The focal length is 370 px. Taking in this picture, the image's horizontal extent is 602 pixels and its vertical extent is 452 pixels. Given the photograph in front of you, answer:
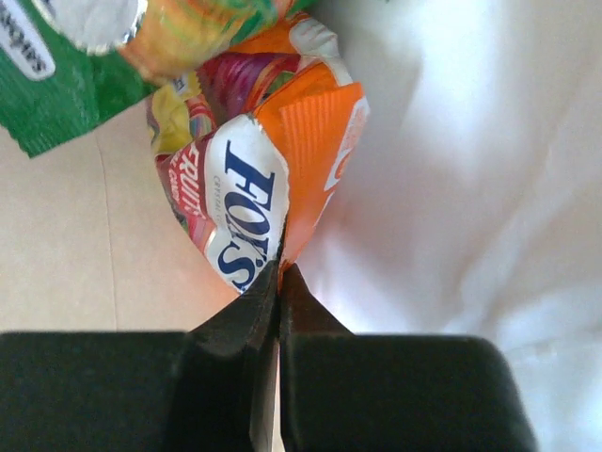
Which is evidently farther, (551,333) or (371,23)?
(371,23)

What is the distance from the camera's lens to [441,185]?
0.11 m

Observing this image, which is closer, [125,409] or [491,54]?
[125,409]

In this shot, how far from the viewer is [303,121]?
9.4 cm

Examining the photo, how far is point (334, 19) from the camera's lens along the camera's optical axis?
13.1cm

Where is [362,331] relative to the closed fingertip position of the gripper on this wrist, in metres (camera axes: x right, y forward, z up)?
(0.032, -0.004, -0.023)

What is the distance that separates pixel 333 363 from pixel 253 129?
0.08 metres

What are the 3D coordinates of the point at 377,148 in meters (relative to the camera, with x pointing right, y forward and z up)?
(0.027, 0.125, 0.026)

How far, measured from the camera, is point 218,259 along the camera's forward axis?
142 mm

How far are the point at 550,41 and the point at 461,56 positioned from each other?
21 millimetres

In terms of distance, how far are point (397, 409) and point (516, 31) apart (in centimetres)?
9.5

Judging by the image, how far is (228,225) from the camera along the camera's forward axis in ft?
0.43

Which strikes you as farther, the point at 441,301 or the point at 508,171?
the point at 441,301

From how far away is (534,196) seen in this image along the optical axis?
0.291 feet

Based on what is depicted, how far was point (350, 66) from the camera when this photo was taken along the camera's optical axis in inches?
5.08

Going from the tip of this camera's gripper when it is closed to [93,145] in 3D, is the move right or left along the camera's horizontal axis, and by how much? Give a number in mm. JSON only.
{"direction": "left", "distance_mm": 112}

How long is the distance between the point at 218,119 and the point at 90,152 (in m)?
0.12

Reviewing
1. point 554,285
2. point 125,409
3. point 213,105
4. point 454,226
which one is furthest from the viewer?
point 213,105

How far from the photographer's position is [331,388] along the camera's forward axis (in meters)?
0.03

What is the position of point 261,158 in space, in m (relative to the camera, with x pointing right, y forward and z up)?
(-0.010, 0.103, 0.018)

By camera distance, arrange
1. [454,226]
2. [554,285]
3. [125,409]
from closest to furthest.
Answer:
[125,409] → [554,285] → [454,226]

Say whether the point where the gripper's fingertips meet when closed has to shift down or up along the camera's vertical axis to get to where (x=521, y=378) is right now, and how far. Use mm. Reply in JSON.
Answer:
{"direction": "down", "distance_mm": 21}

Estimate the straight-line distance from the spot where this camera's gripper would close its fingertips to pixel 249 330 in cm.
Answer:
6.9

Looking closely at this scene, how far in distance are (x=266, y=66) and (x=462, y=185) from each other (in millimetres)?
70

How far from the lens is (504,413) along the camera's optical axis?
0.03 meters

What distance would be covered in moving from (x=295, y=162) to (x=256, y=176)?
0.045ft

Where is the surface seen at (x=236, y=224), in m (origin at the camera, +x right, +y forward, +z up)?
(-0.021, 0.127, 0.000)
